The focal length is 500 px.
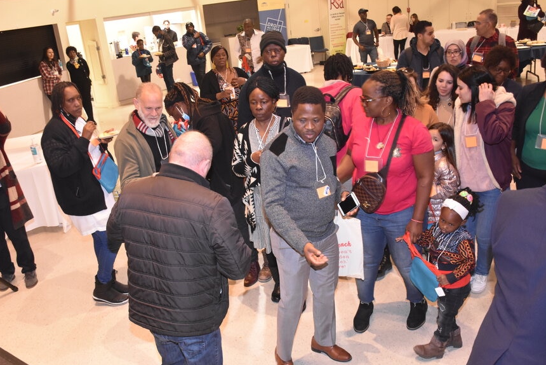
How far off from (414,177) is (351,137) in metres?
0.45

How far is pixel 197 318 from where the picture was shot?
2.17 m

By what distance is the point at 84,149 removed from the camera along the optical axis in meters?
3.35

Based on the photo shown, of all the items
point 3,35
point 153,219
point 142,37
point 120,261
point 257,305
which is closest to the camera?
point 153,219

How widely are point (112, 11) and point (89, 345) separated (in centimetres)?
1121

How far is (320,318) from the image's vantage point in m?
2.87

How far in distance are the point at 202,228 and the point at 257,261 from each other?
2.15 metres

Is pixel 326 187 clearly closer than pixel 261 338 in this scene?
Yes

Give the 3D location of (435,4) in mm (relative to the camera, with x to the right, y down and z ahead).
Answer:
(5399, -5931, 16719)

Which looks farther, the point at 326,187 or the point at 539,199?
the point at 326,187

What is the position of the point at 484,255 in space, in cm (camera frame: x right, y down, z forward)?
(152, 52, 360)

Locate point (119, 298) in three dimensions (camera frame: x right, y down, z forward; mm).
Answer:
(-1216, 919, 3912)

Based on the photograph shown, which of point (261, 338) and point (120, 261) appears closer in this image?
point (261, 338)

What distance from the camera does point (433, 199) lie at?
3.25 metres

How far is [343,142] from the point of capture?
3.81 m

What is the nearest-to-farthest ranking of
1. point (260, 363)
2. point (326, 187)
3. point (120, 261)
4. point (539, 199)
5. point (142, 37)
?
point (539, 199) < point (326, 187) < point (260, 363) < point (120, 261) < point (142, 37)

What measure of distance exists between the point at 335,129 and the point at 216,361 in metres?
1.89

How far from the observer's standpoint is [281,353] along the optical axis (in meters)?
2.88

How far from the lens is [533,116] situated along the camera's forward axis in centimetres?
322

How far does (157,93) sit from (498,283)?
232 centimetres

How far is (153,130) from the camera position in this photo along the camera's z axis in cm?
326

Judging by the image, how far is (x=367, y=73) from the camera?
7554mm

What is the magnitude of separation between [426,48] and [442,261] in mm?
3449
